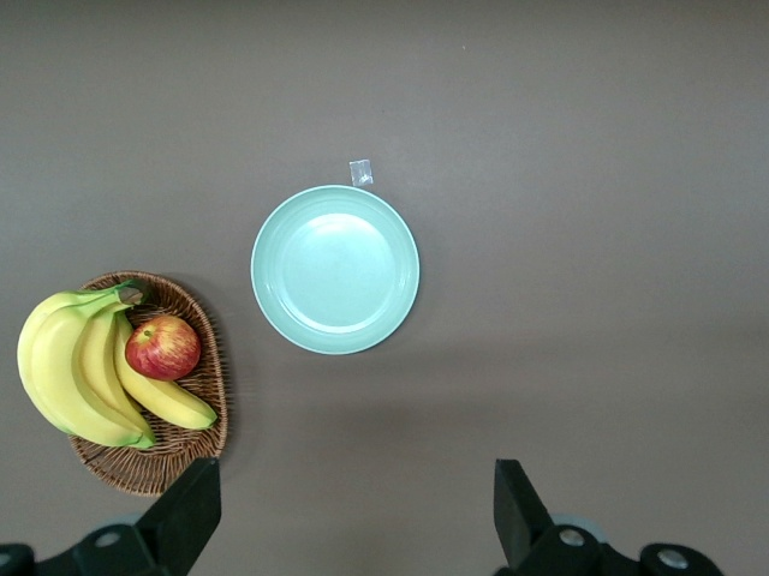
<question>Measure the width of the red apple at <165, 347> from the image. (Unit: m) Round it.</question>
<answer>0.08</answer>
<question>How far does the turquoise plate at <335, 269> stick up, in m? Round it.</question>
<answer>0.02</answer>
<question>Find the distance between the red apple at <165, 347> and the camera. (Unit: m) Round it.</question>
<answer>0.52</answer>
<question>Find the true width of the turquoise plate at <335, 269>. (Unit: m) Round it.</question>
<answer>0.20</answer>
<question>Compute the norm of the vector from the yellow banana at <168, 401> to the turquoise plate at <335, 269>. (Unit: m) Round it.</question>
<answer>0.25</answer>
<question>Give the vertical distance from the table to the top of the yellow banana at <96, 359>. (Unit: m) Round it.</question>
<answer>0.08</answer>
